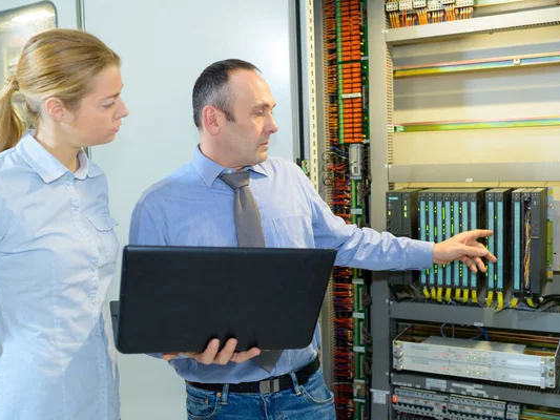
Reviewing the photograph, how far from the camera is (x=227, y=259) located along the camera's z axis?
1173 mm

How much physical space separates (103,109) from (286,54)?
938 mm

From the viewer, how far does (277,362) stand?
160cm

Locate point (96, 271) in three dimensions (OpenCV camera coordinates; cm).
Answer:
(-42, 14, 137)

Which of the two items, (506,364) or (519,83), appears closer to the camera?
(506,364)

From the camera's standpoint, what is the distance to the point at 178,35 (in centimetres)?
232

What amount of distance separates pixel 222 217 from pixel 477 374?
4.06ft

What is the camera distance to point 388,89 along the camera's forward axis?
8.22 feet

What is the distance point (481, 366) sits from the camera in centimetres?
227

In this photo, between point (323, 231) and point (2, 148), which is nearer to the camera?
point (2, 148)

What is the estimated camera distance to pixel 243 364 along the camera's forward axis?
1.59 metres

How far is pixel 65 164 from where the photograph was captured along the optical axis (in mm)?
1399

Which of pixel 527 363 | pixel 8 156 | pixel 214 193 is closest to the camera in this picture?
pixel 8 156

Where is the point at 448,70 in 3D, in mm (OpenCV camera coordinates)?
(713, -590, 2583)

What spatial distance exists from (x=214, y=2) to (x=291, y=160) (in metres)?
0.67

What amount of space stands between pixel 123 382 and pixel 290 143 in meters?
1.24

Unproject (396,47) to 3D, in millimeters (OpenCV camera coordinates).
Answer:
(533, -743, 2783)

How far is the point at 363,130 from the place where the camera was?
257 centimetres

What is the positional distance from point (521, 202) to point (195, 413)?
52.7 inches

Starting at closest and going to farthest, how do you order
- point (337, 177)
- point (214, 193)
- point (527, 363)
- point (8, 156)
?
point (8, 156)
point (214, 193)
point (527, 363)
point (337, 177)

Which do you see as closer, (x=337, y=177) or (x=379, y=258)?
(x=379, y=258)

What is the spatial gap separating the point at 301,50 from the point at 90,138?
1.05m

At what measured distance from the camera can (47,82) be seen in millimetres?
1308
